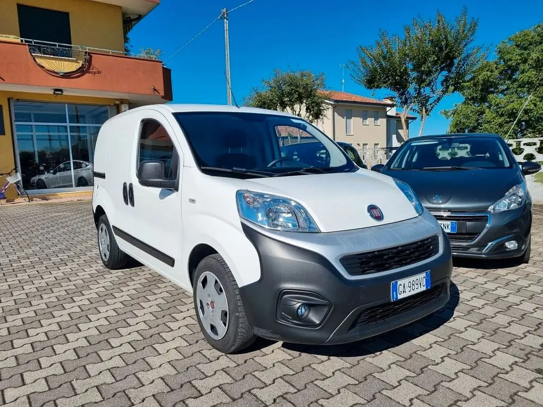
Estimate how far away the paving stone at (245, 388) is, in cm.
244.9
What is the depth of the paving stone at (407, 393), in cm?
234.6
